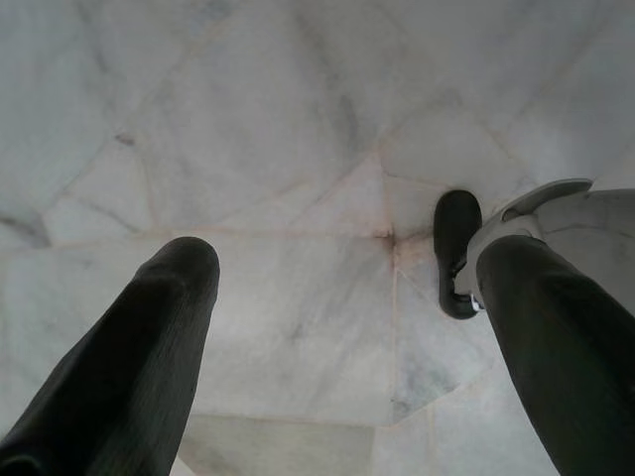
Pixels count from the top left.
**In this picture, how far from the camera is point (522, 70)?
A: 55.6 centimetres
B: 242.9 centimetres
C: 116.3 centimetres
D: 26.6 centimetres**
A

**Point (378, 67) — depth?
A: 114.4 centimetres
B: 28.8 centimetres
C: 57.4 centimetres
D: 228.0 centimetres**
C

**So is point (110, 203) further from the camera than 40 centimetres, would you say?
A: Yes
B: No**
A

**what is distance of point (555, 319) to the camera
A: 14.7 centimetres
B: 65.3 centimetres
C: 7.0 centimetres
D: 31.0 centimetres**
C

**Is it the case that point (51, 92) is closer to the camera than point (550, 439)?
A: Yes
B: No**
B

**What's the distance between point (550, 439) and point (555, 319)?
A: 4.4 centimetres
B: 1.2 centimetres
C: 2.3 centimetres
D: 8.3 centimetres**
C

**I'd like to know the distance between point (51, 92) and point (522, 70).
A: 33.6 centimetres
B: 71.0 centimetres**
B

